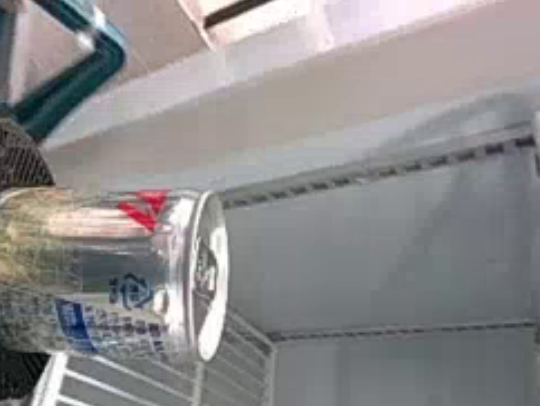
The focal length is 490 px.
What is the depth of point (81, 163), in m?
0.329
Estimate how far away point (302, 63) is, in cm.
24.1
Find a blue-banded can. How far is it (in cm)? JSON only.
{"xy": [81, 273], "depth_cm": 13.7}
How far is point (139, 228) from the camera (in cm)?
13.6
